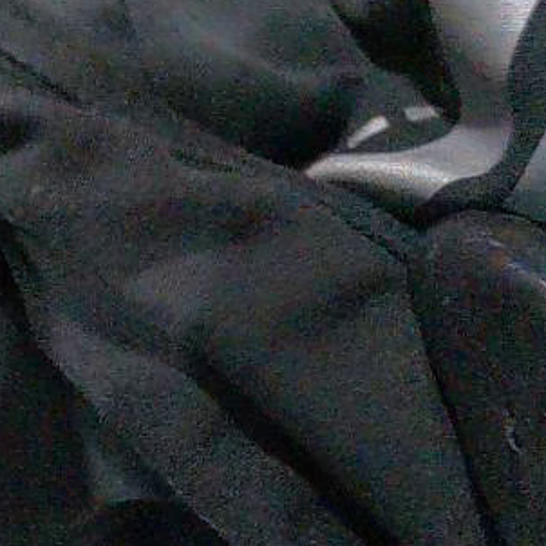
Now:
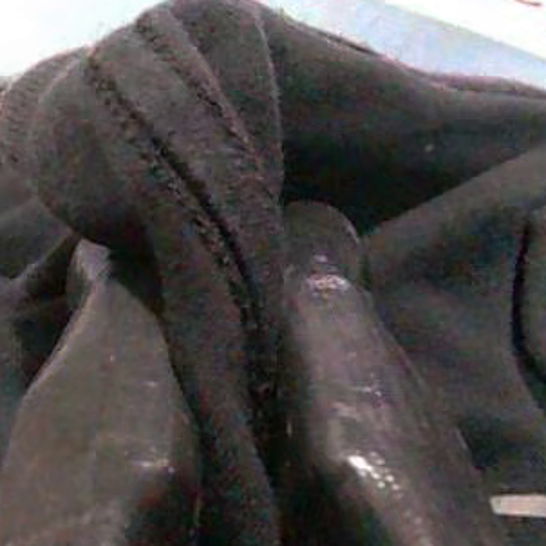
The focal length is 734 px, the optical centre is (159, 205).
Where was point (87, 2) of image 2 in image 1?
out of view
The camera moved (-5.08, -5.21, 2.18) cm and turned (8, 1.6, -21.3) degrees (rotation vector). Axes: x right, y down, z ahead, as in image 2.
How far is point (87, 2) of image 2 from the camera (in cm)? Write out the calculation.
Match in image 1: out of view, so can't triangulate
Estimated depth ≈ 23.3 cm
